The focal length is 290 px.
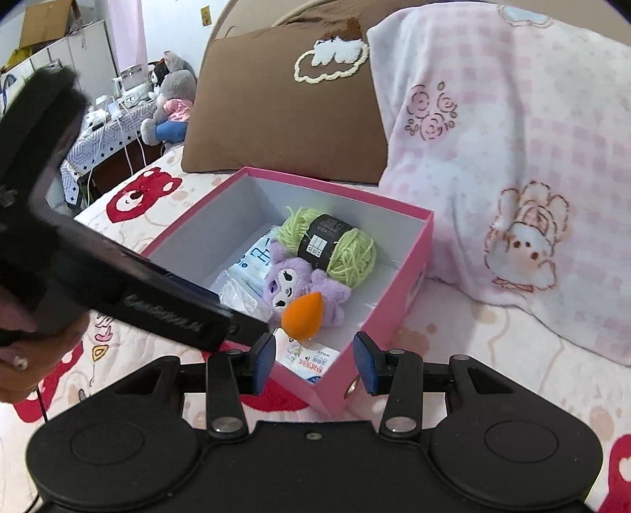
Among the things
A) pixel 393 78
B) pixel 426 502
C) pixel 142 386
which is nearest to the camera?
pixel 426 502

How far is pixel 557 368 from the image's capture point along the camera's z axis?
227 millimetres

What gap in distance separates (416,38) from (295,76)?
0.247 metres

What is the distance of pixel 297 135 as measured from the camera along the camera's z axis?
48.1 centimetres

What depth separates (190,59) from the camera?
3.142 feet

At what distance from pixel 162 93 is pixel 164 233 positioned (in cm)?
105.6

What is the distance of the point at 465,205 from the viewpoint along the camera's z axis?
0.285m

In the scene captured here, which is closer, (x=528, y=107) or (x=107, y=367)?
(x=528, y=107)

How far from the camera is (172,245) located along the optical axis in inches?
14.26

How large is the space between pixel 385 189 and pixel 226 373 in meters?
0.330

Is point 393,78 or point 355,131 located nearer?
point 393,78

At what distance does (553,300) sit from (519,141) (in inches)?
6.95

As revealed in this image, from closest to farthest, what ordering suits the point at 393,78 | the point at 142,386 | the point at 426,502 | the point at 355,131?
1. the point at 426,502
2. the point at 142,386
3. the point at 393,78
4. the point at 355,131

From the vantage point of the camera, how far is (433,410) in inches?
9.63

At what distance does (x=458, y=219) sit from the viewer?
11.48 inches

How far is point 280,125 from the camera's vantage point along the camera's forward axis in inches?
19.36

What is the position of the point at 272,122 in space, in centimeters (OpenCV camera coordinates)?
(-7.7, -28.5, 49.8)

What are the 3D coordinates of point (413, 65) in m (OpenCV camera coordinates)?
(0.122, -0.256, 0.279)

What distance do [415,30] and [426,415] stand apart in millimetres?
438

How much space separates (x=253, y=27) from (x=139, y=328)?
31.90 inches

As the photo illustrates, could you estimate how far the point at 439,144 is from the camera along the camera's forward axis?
29.9cm

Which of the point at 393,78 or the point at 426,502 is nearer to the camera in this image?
the point at 426,502

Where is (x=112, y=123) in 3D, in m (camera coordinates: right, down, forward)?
(-0.886, -0.666, 0.949)
